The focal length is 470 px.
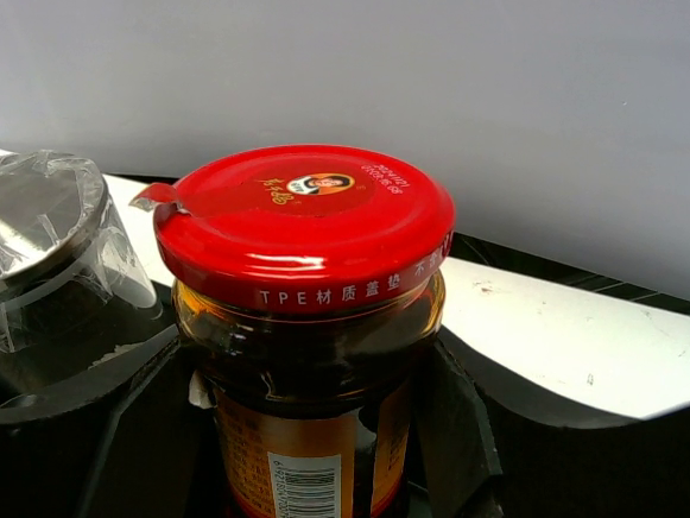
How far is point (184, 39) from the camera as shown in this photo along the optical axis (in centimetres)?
35.3

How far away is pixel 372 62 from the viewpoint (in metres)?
0.305

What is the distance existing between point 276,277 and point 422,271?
2.8cm

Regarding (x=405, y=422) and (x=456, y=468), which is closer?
(x=456, y=468)

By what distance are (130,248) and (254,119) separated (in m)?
0.242

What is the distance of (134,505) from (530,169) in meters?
0.292

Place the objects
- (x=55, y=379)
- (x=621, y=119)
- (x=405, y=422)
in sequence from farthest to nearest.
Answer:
(x=621, y=119) > (x=55, y=379) > (x=405, y=422)

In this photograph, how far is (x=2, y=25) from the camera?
1.313ft

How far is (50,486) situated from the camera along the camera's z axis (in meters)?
0.060

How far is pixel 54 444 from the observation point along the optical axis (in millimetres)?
60

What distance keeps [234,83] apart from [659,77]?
280mm

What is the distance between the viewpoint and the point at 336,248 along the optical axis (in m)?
0.083

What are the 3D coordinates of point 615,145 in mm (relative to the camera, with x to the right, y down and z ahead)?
(156, -65, 271)

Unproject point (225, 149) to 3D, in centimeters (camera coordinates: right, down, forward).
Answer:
(-10.7, -9.8, 41.6)

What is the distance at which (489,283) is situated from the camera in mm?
313

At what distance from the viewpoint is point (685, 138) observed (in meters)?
0.252

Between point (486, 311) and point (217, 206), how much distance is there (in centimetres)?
23.3

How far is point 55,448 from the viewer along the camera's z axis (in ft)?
0.199

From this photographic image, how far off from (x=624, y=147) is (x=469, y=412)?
0.819 feet

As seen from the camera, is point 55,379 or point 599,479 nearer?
point 599,479

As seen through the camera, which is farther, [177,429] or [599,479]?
[177,429]

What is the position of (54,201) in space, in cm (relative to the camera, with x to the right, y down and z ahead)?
(-8.8, -1.8, 13.8)

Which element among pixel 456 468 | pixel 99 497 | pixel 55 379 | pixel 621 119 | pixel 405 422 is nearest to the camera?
pixel 99 497
